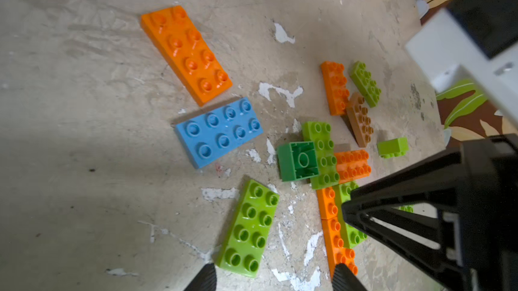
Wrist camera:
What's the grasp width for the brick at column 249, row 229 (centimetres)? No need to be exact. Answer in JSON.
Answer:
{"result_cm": 3}
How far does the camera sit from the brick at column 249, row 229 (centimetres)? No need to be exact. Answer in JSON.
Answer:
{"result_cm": 15}
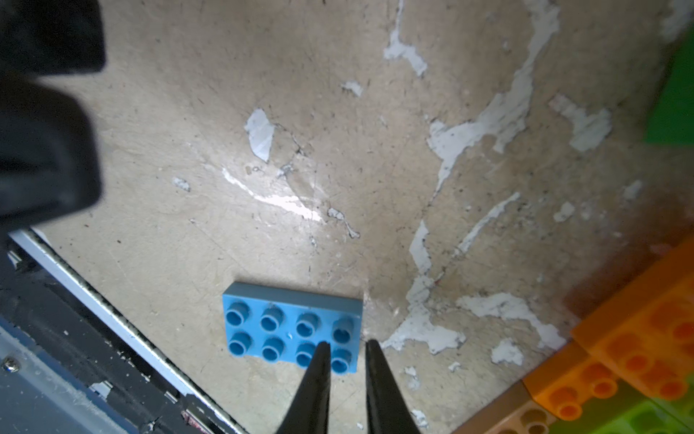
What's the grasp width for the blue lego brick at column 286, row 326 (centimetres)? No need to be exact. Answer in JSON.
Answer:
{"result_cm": 3}
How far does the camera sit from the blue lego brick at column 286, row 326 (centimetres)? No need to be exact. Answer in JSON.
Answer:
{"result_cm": 11}
